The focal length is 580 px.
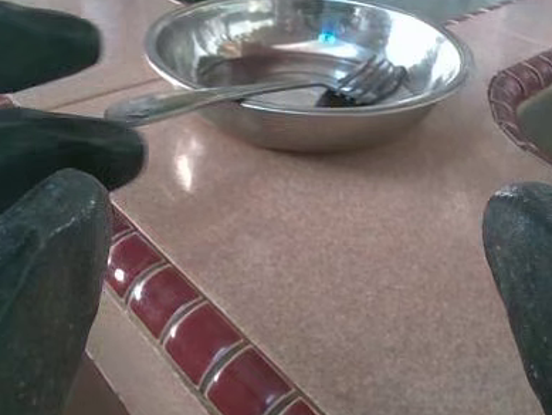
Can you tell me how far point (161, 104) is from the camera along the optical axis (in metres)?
0.172

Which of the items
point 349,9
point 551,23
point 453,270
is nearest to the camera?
point 453,270

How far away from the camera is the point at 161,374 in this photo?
15.4cm

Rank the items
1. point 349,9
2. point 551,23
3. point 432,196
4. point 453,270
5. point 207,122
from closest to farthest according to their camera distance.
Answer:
point 453,270
point 432,196
point 207,122
point 349,9
point 551,23

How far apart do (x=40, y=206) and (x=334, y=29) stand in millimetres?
251

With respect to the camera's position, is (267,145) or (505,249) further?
(267,145)

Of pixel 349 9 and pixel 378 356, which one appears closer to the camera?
pixel 378 356

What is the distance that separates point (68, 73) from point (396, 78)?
6.41 inches

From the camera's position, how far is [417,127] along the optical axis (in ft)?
0.821

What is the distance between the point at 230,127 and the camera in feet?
0.728

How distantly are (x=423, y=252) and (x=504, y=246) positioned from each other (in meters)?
0.090

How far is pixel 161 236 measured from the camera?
0.184m

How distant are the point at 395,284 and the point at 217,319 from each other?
0.175ft

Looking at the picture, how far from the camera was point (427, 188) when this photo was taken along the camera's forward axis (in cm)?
21.3

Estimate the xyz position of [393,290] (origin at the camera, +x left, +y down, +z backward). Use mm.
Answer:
(-34, 24, -170)

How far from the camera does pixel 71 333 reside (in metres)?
0.080

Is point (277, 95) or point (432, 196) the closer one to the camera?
point (432, 196)

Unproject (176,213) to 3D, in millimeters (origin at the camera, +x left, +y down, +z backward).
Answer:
(34, 2, -194)

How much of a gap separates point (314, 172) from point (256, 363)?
9.1cm

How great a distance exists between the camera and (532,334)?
0.086 metres

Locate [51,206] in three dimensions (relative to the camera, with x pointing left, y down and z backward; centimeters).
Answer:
(3.2, 0.0, -8.0)

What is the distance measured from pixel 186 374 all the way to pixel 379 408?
0.049 m

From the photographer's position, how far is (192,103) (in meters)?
0.181
